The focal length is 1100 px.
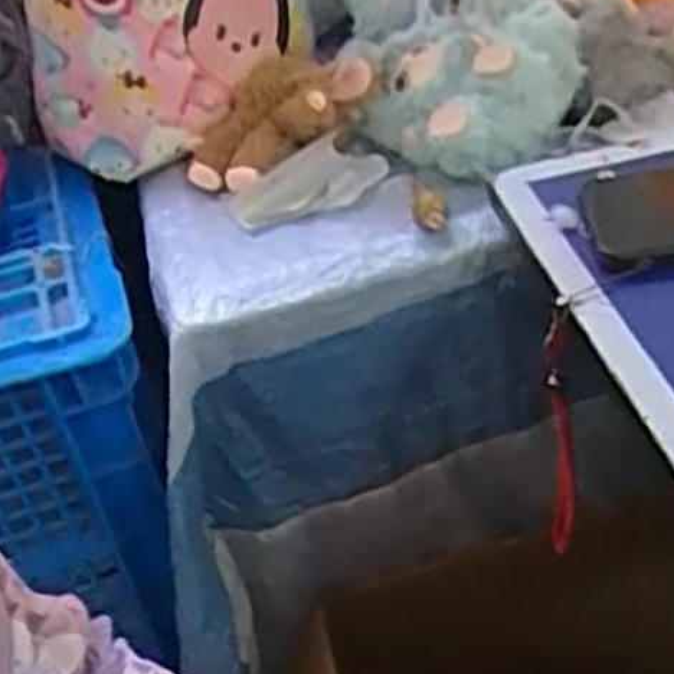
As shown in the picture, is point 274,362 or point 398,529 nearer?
point 274,362

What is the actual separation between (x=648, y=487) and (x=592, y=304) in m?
0.26

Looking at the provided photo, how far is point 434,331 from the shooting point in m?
0.65

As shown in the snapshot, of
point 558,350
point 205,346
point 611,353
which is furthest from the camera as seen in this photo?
point 205,346

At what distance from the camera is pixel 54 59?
2.399 ft

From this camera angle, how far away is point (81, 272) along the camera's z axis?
0.67 meters

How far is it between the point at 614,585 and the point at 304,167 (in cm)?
39.3

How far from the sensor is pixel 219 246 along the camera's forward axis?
2.192 ft

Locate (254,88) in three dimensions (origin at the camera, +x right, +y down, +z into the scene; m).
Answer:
(-0.052, -0.158, 0.724)

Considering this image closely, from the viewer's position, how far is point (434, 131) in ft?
2.21

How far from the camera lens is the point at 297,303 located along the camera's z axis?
2.056 feet

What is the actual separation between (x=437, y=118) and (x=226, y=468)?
0.25 meters

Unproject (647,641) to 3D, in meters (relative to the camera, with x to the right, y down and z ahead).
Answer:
(0.241, 0.237, 0.824)

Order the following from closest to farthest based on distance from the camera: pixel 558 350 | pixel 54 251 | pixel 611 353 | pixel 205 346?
pixel 611 353, pixel 558 350, pixel 205 346, pixel 54 251

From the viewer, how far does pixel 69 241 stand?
0.70 m

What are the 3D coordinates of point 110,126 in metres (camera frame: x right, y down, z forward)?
(-0.146, -0.136, 0.738)

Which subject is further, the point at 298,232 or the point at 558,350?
the point at 298,232

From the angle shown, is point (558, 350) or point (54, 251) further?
point (54, 251)

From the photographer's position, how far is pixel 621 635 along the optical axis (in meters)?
0.83

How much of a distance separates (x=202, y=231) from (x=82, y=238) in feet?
0.26

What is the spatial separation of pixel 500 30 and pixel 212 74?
7.30 inches

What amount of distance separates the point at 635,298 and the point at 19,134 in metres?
0.46

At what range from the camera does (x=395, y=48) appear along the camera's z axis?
74.3 cm
